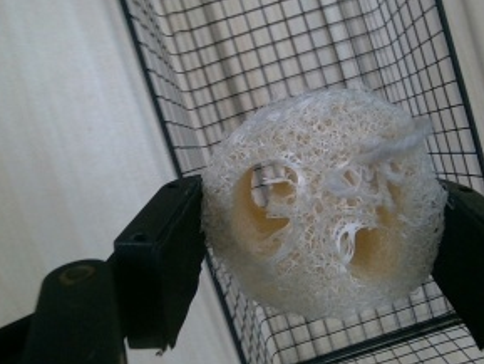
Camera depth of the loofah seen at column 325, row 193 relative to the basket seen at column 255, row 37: closer.
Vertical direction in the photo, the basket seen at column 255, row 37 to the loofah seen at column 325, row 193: down.
